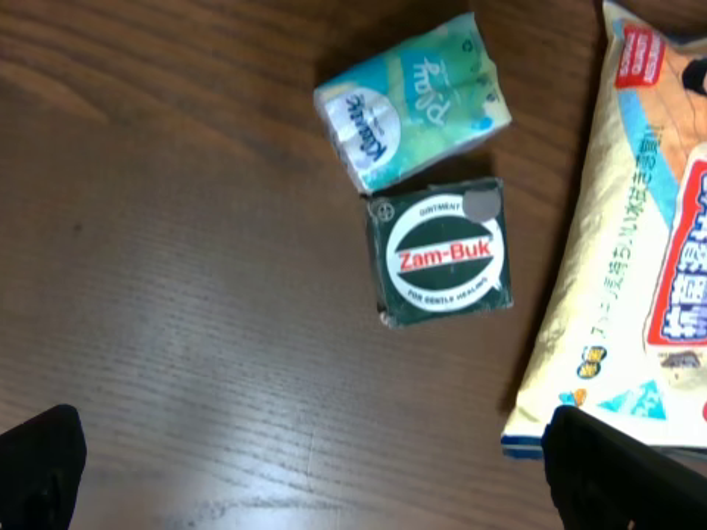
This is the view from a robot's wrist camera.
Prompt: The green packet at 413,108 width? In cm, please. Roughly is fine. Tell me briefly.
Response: For the green packet at 413,108, the width is 5 cm.

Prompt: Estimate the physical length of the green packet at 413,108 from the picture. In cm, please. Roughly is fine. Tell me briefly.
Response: The longest visible dimension of the green packet at 413,108 is 8 cm.

